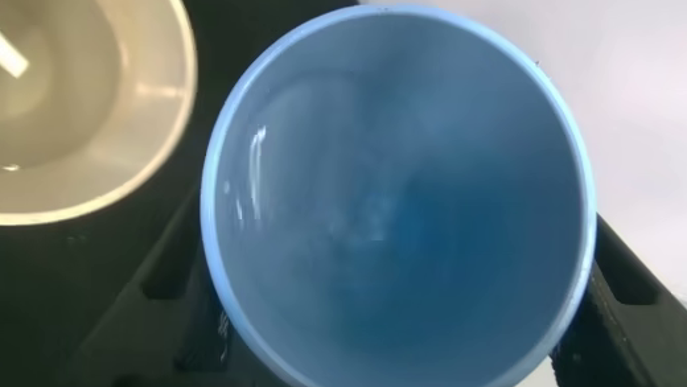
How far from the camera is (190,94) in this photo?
0.129m

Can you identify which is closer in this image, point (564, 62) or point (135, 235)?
point (135, 235)

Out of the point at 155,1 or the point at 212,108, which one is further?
the point at 212,108

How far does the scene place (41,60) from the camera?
0.568 ft

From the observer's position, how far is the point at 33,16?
0.549 feet

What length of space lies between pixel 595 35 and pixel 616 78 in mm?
34

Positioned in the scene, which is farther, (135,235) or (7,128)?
(135,235)

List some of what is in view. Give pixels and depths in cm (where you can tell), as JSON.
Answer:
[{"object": "cream cup", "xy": [38, 77], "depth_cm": 17.4}, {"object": "blue cup", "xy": [393, 209]}]

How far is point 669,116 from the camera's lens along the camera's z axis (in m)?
0.293

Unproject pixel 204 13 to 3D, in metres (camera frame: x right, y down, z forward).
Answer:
(-0.074, -0.095, 0.227)

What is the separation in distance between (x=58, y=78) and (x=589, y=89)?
31.7cm

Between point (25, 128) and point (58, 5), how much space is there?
0.165ft

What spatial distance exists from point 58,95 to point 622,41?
1.068 feet

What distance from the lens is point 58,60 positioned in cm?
17.4

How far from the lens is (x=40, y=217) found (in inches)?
4.29

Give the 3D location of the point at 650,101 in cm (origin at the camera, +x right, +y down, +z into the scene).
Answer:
(21.4, -6.4, 29.1)

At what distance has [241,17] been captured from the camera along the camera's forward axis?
0.796 feet

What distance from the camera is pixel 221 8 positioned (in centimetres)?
23.3
